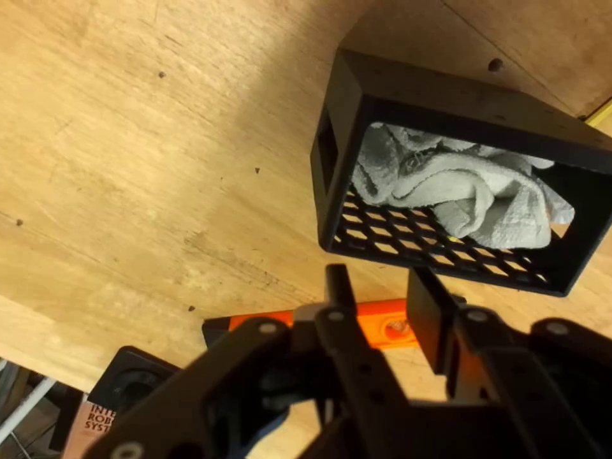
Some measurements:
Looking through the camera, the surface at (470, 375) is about 4.6 inches away.
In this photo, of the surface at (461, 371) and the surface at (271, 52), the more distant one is the surface at (271, 52).
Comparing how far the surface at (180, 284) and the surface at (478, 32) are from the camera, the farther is the surface at (180, 284).
